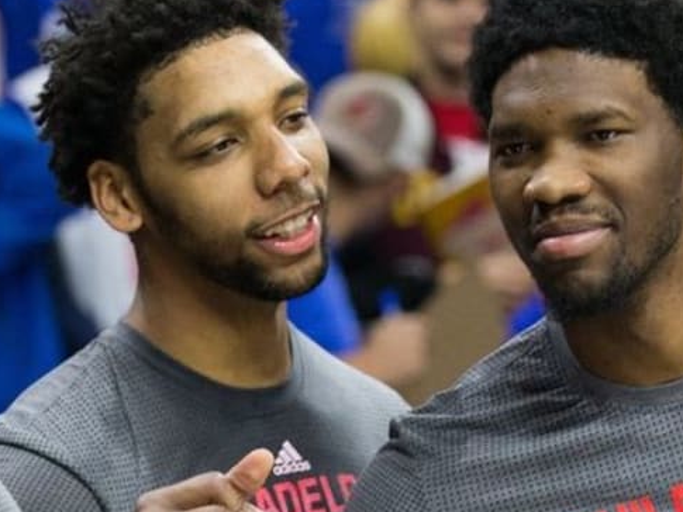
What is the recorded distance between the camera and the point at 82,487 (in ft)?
28.0

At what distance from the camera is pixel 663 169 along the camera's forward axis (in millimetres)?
8599

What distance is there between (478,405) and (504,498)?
0.25m

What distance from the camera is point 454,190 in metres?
15.1

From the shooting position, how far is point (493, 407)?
8754 millimetres

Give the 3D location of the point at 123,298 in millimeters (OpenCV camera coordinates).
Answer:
(-555, 109, 14328)

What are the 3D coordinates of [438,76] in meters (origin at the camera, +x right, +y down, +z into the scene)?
(0.29, -0.53, 16.73)

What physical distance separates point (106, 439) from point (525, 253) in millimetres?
714

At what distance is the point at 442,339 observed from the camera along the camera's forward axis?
13654 millimetres

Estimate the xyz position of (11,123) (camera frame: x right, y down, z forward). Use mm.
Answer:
(-819, -331, 14015)

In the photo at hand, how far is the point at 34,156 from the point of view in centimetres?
1402

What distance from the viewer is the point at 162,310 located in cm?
917

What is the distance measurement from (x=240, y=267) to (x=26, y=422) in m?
0.53

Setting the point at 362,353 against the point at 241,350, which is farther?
the point at 362,353

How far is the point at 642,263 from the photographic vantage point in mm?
8581

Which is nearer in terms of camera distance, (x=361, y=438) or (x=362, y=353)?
(x=361, y=438)

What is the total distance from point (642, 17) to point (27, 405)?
1136 millimetres

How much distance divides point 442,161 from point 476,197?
65cm

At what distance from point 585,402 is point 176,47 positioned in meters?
1.02

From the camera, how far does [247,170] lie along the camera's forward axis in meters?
9.07

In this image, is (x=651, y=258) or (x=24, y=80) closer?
(x=651, y=258)
